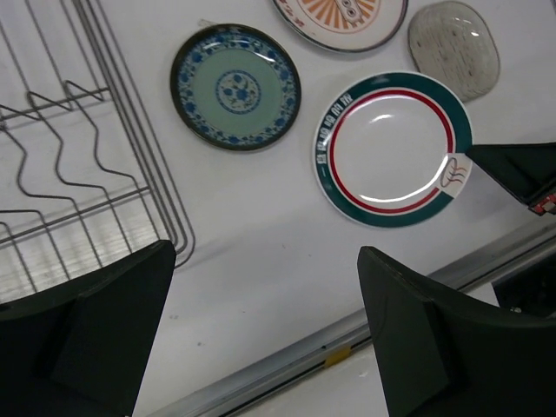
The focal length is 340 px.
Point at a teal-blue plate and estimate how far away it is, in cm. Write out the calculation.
Pixel: (234, 80)
Edges: (188, 40), (282, 134)
Span in the image = sqrt((282 - 188)^2 + (134 - 40)^2) = 133 px
Real span: about 14.9 cm
Distance from the camera = focal length * real span / span in the image = 340 * 14.9 / 133 = 38.1 cm
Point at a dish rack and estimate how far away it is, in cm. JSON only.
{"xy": [88, 186], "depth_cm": 35.3}
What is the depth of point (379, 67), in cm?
45.6
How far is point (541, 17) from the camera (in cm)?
53.9
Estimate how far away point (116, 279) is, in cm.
10.0
